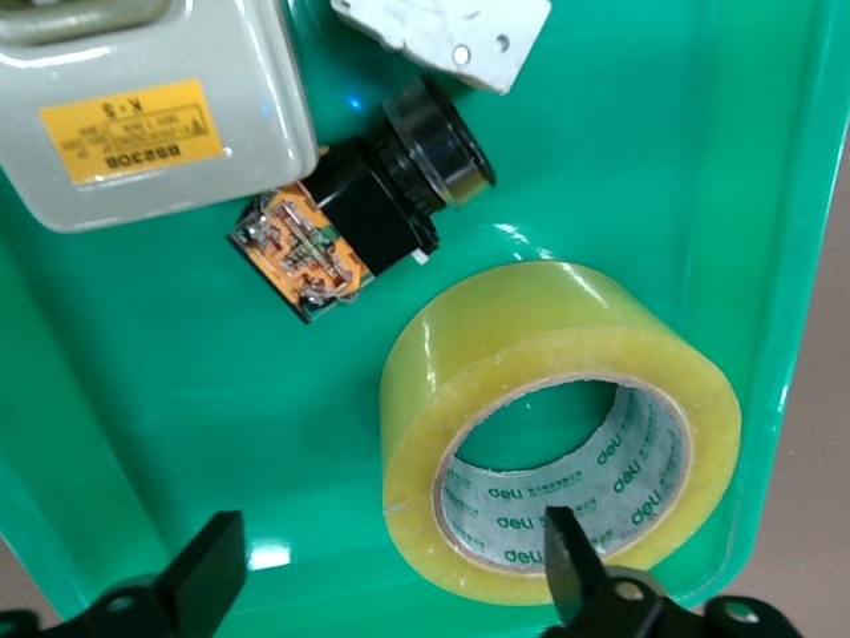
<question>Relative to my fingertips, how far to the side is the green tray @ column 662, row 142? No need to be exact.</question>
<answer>About 8 cm right, I think.</answer>
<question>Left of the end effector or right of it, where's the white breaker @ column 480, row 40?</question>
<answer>Right!</answer>
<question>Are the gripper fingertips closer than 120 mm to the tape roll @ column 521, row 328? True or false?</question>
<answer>true</answer>
